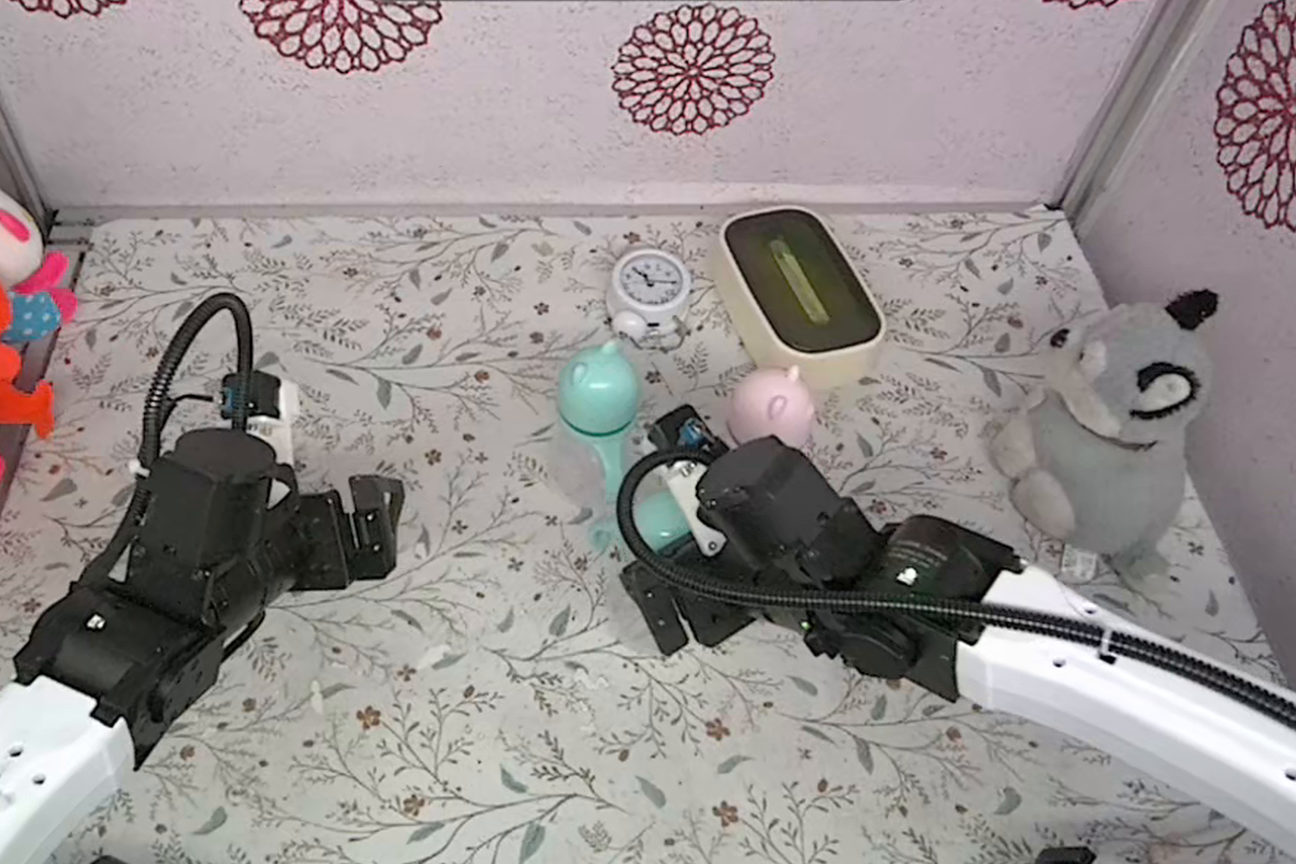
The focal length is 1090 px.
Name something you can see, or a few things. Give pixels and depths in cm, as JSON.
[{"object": "cream box green lid", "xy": [790, 295], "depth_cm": 108.8}, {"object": "grey raccoon plush", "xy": [1119, 436], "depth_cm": 87.5}, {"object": "white small alarm clock", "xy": [650, 285], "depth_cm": 112.8}]
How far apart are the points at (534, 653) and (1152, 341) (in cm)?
55.4
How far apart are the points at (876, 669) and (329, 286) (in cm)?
75.6
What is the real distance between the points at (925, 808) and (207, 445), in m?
0.617
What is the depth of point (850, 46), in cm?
113.1
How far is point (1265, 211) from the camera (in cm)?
98.0
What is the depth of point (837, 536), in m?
0.603
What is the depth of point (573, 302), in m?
1.164
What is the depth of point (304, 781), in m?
0.848
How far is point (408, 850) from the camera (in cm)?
82.0
